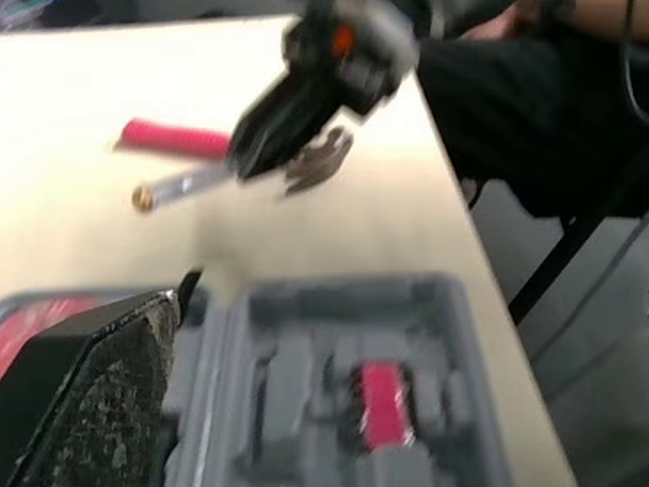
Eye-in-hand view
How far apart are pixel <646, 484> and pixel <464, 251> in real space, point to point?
I'd say 174 mm.
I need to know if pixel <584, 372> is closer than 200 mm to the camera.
No.
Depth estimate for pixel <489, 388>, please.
About 291 mm.
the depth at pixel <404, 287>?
Roughly 352 mm from the viewpoint.
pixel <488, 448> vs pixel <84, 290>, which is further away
Farther: pixel <84, 290>
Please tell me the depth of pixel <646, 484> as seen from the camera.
I'd say 399 mm.
